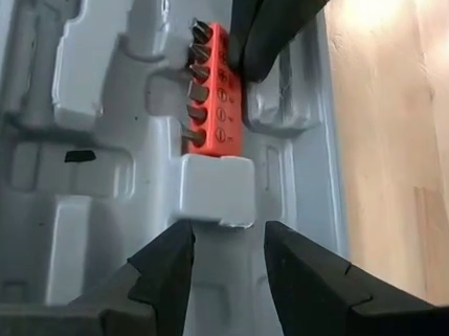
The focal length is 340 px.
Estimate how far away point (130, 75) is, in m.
0.12
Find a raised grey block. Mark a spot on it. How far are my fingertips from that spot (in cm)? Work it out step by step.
Where the fingertips would meet: pixel (226, 234), depth ≈ 11.0 cm
Raised grey block: pixel (217, 188), depth ≈ 11.3 cm
Forward = object depth - fingertip depth = 11.3 - 11.0 = 0.3 cm
Right of the fingertips ≈ -0.3 cm
Down from the fingertips ≈ -1.5 cm
Total distance = √(forward² + right² + down²) = √(0.3² + (-0.3)² + (-1.5)²) = 1.6 cm
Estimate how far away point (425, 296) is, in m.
0.17
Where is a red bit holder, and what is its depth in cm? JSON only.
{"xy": [218, 98], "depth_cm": 12.3}
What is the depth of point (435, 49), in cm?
22.8
